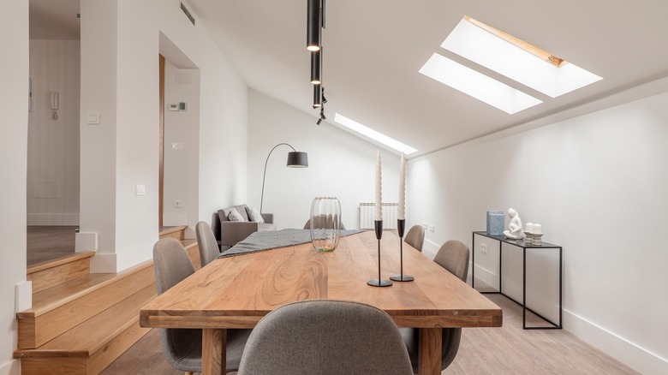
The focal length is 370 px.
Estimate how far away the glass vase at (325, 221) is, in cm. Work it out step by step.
Opposite edges: (325, 196), (325, 252)
Physical size ≈ 27.2 cm
Size in pixels = 252 - 196 = 56 px
Distance from the camera = focal length · physical size / size in pixels = 370 · 27.2 / 56 = 179.7 cm
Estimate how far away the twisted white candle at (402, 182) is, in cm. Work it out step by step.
Opposite edges: (402, 153), (401, 219)
Physical size ≈ 22.5 cm
Size in pixels = √((402 - 401)² + (219 - 153)²) = 66 px
Distance from the camera = focal length · physical size / size in pixels = 370 · 22.5 / 66 = 126.1 cm
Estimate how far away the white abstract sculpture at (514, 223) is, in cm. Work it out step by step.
Opposite edges: (512, 208), (512, 239)
Physical size ≈ 27.1 cm
Size in pixels = 239 - 208 = 31 px
Distance from the camera = focal length · physical size / size in pixels = 370 · 27.1 / 31 = 323.5 cm
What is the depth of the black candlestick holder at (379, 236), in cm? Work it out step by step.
Opposite edges: (379, 219), (379, 287)
Physical size ≈ 23.7 cm
Size in pixels = 287 - 219 = 68 px
Distance from the camera = focal length · physical size / size in pixels = 370 · 23.7 / 68 = 129.0 cm
